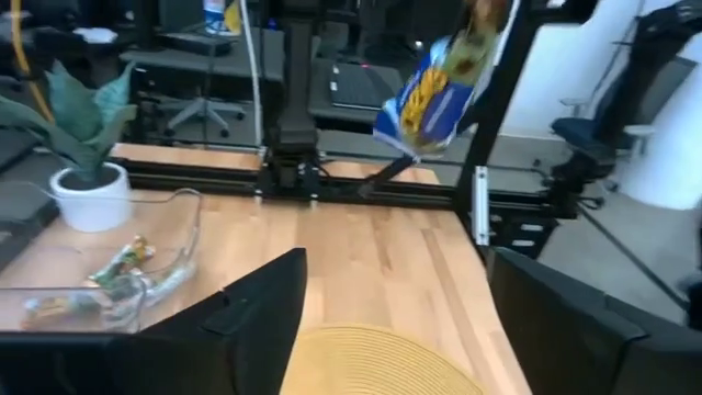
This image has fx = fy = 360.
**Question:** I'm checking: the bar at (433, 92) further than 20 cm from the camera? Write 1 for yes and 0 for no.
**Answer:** 0

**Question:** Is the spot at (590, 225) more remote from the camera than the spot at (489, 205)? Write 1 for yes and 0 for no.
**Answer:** 1

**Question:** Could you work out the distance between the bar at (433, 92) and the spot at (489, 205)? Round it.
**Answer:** 66 cm

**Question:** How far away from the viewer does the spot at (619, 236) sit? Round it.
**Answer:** 229 cm

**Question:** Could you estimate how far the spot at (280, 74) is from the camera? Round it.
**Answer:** 90 cm

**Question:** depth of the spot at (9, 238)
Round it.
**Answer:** 47 cm

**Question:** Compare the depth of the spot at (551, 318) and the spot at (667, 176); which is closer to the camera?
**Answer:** The spot at (551, 318)

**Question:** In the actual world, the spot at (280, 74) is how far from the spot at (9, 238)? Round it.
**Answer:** 63 cm

